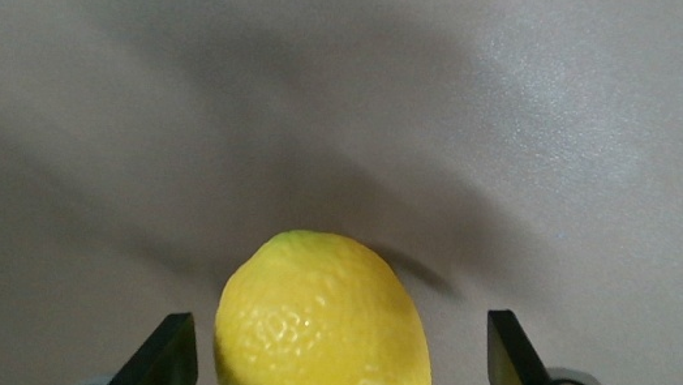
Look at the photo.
**How far do the arm's fingertips sit from the lemon located at (x=322, y=347)? Give it in m.**
About 0.04 m from the lemon located at (x=322, y=347).

